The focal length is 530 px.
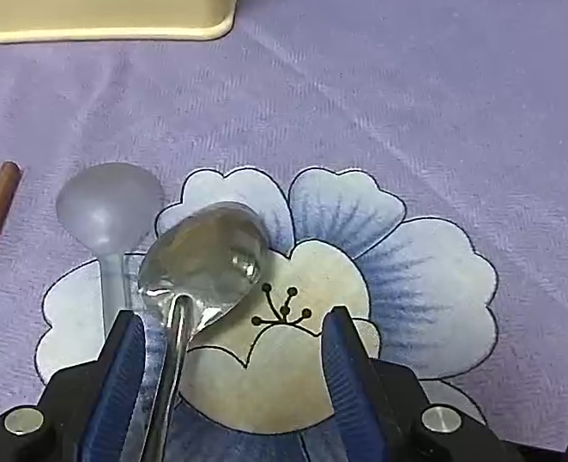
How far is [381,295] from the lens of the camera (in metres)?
0.161

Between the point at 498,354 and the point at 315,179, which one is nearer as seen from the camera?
the point at 498,354

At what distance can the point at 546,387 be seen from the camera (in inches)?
5.55

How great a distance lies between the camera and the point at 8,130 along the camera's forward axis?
0.646ft

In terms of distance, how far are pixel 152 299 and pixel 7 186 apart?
0.250ft

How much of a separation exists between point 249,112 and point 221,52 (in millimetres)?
45

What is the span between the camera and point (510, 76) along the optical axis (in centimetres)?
23.1

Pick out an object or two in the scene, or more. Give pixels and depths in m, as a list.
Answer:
- translucent plastic spoon [108, 209]: 0.175 m
- purple cloth [494, 89]: 0.224 m
- steel spoon [168, 381]: 0.136 m

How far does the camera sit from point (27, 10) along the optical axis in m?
0.225

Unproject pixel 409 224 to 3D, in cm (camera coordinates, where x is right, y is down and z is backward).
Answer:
(4.3, -0.2, -17.8)

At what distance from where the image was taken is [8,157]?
0.617 feet

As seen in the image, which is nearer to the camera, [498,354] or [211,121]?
[498,354]

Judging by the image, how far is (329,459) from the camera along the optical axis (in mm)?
130

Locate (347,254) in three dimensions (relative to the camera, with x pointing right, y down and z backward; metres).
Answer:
(0.020, 0.008, -0.170)

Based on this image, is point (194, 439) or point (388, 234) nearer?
point (194, 439)

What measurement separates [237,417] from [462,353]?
68 mm

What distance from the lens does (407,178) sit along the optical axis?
0.190 metres

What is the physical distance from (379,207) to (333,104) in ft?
0.183
